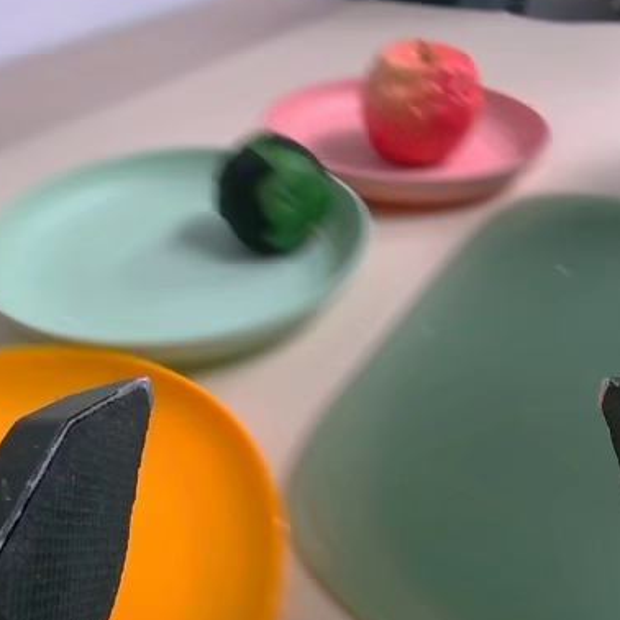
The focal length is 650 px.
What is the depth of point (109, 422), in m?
0.09
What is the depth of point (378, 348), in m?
0.28
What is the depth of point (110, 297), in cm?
31.0
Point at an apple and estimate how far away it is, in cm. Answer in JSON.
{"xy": [419, 100], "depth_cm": 38.2}
